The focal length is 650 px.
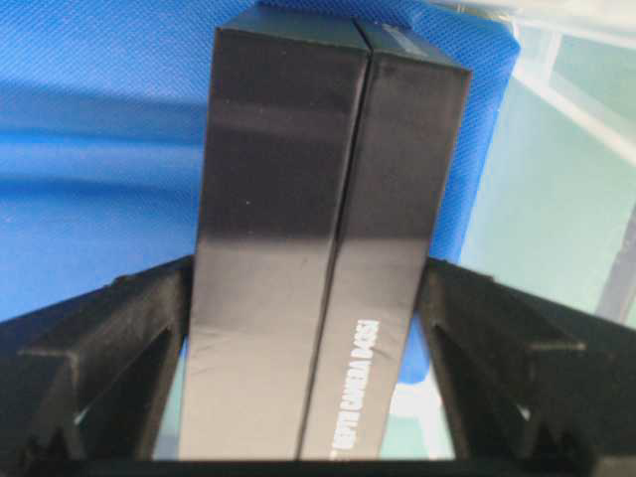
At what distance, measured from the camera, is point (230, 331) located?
15.0cm

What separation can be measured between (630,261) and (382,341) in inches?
2.41

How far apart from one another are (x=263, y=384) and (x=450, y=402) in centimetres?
4.7

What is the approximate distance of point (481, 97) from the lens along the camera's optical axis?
0.21m

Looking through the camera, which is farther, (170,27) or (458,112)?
(170,27)

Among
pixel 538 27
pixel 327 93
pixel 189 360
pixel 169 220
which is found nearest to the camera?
pixel 327 93

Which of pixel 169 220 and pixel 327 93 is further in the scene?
pixel 169 220

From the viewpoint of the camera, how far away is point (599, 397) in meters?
0.08

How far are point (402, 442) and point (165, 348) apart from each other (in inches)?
6.44

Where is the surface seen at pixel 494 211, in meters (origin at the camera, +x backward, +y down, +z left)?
(-0.230, -0.013, -0.064)

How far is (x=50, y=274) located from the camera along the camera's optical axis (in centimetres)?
24.8

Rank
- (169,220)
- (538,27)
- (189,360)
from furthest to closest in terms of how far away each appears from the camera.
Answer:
(169,220), (538,27), (189,360)

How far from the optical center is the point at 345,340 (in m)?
0.15

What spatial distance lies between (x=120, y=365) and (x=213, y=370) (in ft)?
0.17

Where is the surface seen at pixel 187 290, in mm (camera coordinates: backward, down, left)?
(-144, 10, 28)

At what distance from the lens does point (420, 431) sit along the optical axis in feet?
0.89

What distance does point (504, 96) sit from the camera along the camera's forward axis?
0.713ft

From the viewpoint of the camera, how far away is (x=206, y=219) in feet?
0.45

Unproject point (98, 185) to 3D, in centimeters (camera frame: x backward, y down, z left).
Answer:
(-23.3, -2.2, 7.8)

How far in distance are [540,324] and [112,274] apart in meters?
0.18

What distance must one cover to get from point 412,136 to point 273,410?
77 mm

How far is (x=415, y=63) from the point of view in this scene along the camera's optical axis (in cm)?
12.2

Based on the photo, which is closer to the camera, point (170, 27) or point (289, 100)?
point (289, 100)
